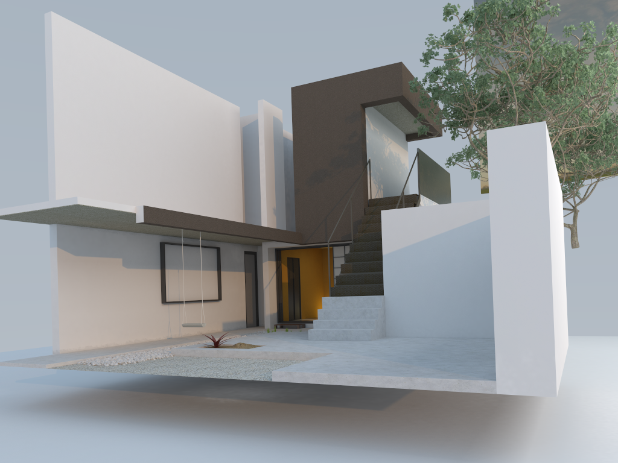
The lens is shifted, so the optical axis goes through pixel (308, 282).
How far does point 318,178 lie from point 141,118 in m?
4.06

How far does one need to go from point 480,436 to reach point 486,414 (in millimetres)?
1020

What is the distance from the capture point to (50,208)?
24.5 ft

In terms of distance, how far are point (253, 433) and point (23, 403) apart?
441cm

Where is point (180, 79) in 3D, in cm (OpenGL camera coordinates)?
(-288, 453, -1191)

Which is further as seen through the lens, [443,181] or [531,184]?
[443,181]

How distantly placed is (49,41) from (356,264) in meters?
6.67

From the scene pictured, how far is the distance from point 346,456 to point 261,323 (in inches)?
373

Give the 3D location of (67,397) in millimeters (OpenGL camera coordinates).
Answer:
(-3934, -1891, -8693)

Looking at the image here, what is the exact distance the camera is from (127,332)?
1026 centimetres

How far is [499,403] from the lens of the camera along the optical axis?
23.7 ft

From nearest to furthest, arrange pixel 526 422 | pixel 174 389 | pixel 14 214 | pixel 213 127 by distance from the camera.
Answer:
pixel 526 422
pixel 14 214
pixel 174 389
pixel 213 127

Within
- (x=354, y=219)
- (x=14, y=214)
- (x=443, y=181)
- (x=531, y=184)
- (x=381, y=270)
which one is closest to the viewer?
(x=531, y=184)

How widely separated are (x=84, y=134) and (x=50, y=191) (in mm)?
1270

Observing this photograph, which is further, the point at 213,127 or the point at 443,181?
the point at 443,181

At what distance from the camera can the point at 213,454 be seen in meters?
5.36

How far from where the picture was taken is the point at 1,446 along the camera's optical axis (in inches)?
232

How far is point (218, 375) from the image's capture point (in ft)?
20.7

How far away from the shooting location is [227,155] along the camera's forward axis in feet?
44.0

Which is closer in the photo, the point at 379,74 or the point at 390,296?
the point at 390,296

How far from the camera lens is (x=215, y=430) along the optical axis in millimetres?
6276

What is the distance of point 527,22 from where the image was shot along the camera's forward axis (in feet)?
27.5

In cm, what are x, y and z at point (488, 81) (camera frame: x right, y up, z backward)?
(311, 347, -924)
